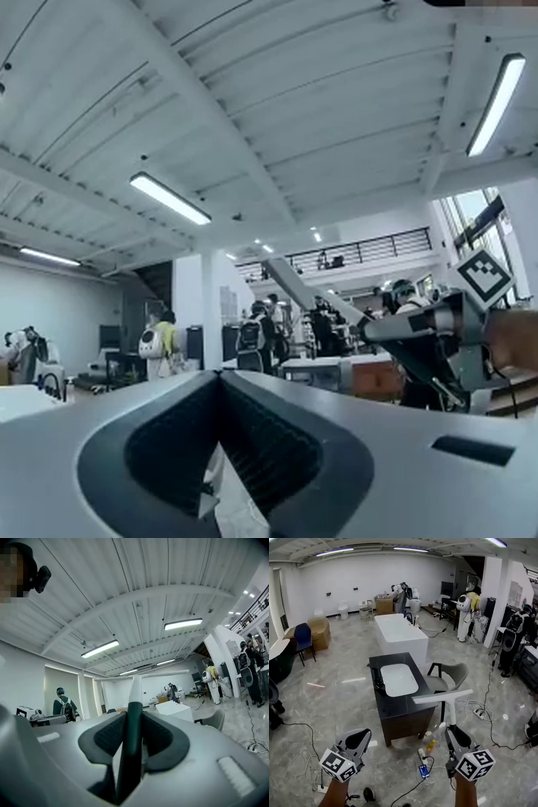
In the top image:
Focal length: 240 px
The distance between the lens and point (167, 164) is 223.6 cm.
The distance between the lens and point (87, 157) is 184.1 cm.
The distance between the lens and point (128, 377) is 404.6 cm.
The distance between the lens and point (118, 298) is 529.6 cm.
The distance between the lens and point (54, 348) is 382.9 cm.
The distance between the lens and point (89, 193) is 236.5 cm.
